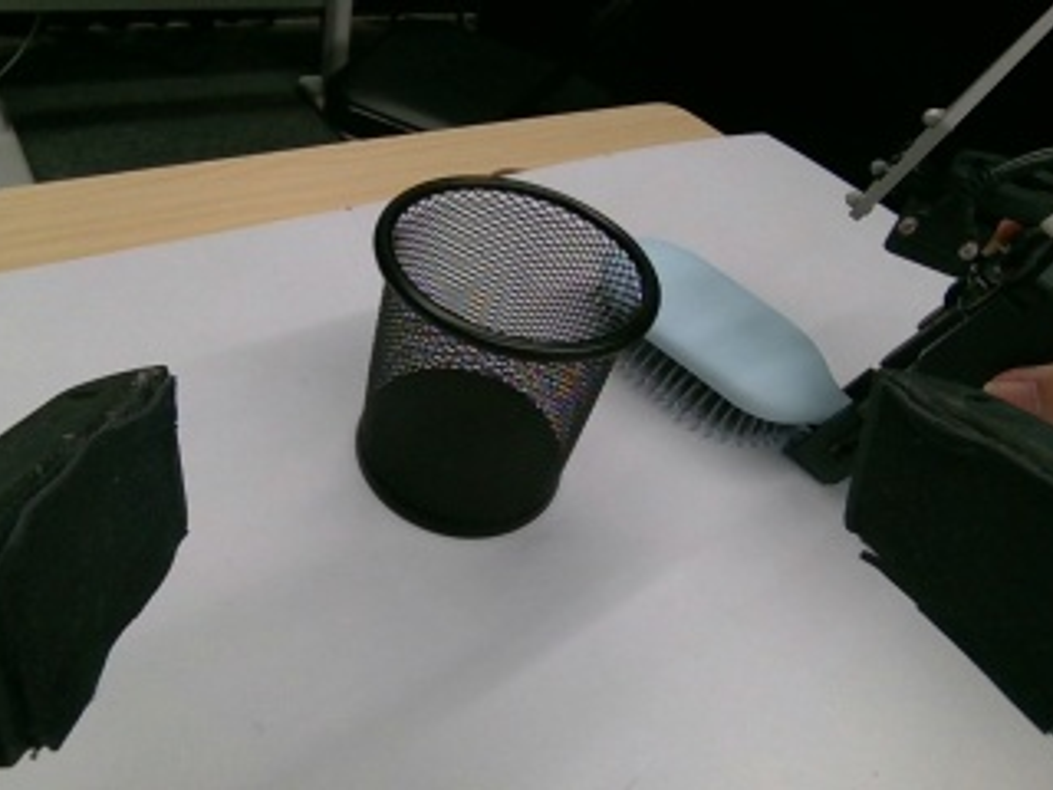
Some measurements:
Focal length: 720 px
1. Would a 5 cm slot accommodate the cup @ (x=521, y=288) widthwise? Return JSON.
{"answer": false}
